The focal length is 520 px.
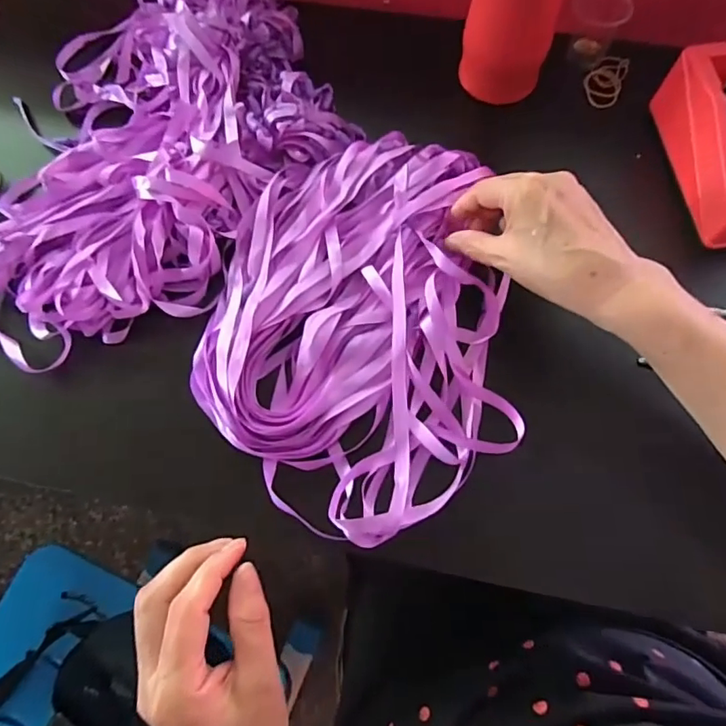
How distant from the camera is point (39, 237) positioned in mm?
404

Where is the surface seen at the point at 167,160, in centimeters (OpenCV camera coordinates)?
(-15.1, -15.7, 39.9)

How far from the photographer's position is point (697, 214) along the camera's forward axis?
40.6 cm

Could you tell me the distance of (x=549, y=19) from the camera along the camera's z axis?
39.9 centimetres

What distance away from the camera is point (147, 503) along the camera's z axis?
35.85 inches

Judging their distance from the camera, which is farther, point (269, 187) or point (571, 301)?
point (269, 187)

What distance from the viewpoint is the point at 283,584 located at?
40.59 inches

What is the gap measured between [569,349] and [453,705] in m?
0.31

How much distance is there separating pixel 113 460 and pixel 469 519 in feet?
2.04

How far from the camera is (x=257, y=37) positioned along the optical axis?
0.45 meters

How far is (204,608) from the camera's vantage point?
27.5 centimetres

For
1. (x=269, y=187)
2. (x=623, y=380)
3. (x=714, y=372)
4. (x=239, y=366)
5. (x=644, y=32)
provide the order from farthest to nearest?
(x=644, y=32), (x=623, y=380), (x=269, y=187), (x=239, y=366), (x=714, y=372)

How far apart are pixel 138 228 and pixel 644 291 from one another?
13.86 inches

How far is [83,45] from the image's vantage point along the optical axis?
0.51 meters

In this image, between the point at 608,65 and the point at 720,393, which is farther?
the point at 608,65

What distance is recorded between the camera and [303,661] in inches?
39.85

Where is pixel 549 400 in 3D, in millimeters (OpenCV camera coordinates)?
(181, 36, 507)

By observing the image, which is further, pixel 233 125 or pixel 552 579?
pixel 552 579

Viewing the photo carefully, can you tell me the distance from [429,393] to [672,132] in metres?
0.30

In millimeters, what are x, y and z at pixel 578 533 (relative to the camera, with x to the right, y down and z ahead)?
(195, 153, 479)

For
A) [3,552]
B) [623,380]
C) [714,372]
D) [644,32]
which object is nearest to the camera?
[714,372]

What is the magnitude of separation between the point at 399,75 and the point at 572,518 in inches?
18.50

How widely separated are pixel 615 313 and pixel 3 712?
78.9 centimetres
